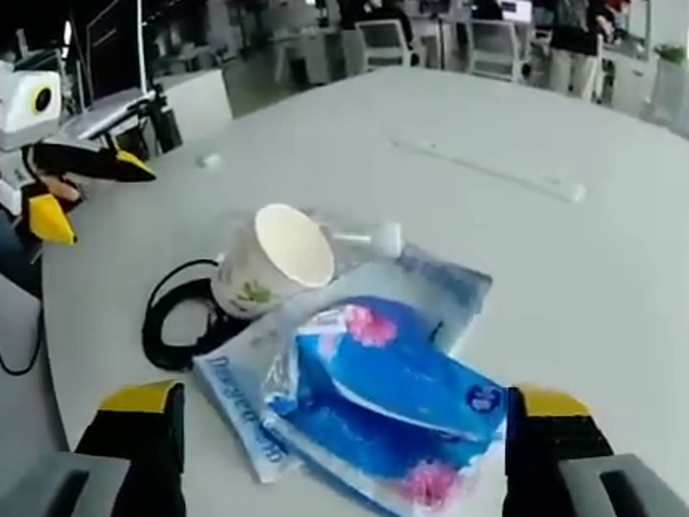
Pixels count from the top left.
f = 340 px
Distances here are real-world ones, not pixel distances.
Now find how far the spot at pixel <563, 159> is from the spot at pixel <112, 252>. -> 68.4 cm
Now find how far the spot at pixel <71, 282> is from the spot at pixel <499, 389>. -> 49.9 cm
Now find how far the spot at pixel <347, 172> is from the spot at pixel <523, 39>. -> 316.7 cm
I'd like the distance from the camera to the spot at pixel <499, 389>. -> 18.7 cm
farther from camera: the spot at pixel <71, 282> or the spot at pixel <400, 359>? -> the spot at pixel <71, 282>
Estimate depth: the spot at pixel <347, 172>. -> 45.9 cm
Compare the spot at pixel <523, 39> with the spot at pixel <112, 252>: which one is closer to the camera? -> the spot at pixel <112, 252>
